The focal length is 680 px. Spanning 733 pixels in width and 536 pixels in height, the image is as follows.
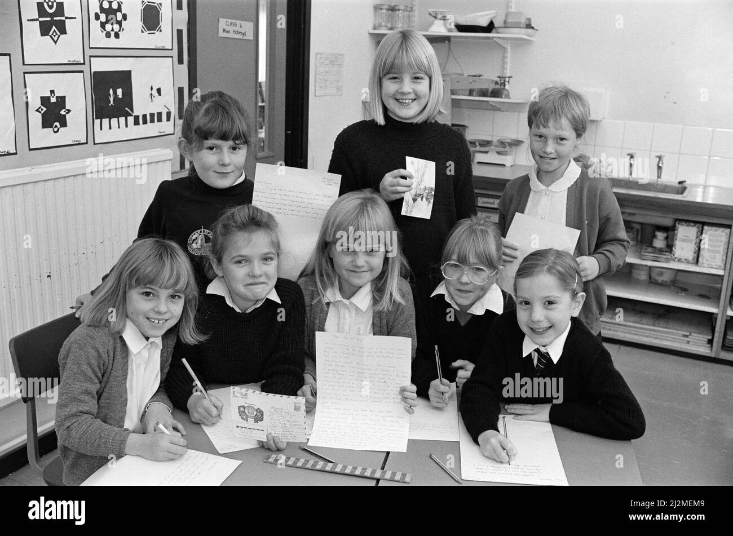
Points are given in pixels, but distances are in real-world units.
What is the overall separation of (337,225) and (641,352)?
107 inches

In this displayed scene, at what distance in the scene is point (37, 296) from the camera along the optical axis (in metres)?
2.43

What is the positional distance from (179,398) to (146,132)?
5.34ft

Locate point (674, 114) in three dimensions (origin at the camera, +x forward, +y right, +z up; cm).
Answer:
(414, 188, 93)

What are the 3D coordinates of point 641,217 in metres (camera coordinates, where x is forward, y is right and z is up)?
(3.91, 1.58, 0.29)

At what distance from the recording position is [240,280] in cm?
167

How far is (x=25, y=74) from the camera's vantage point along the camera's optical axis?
231 centimetres

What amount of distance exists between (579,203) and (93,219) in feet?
5.83

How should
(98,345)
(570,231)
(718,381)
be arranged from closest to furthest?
(98,345) → (570,231) → (718,381)

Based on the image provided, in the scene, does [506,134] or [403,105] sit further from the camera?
[506,134]

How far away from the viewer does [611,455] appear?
4.66 feet

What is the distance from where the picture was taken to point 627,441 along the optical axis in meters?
1.48

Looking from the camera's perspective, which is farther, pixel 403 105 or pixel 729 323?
pixel 729 323

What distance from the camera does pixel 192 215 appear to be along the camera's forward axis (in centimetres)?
192

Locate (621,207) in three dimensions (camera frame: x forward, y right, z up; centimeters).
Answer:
(378, 142, 34)

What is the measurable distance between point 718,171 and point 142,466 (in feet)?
12.8

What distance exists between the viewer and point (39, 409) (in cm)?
262

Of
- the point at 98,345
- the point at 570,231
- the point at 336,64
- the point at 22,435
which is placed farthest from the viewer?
the point at 336,64

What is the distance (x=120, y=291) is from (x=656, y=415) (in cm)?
255

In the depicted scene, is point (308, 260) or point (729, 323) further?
point (729, 323)

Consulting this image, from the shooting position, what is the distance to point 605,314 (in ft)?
13.2
